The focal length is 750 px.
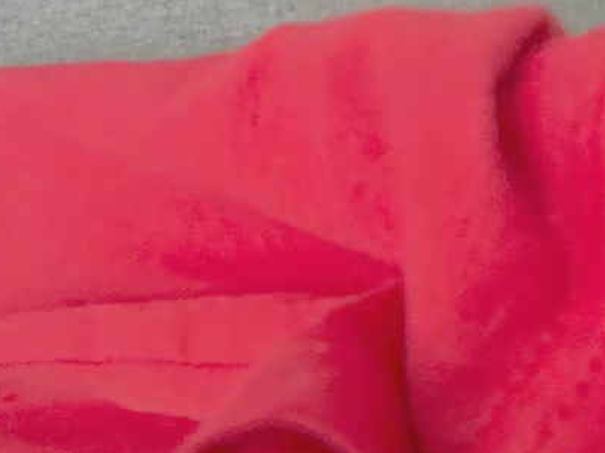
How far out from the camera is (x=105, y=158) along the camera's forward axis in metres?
0.19

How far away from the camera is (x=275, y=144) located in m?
0.15

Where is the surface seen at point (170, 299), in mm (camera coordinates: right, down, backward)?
(-30, 17, -184)

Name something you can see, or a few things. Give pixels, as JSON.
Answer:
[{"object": "garment", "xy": [432, 284]}]

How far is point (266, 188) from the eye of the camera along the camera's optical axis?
6.19 inches

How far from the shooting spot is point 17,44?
0.24 meters

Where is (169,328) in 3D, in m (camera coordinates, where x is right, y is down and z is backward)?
(-0.030, 0.023, -0.182)

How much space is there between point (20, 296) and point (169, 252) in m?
0.05

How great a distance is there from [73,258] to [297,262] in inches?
2.66

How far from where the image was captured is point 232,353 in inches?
6.66

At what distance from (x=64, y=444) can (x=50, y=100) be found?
0.277 feet

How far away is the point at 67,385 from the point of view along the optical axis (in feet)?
0.65

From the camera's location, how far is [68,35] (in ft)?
0.75

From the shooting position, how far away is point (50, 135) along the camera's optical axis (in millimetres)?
203
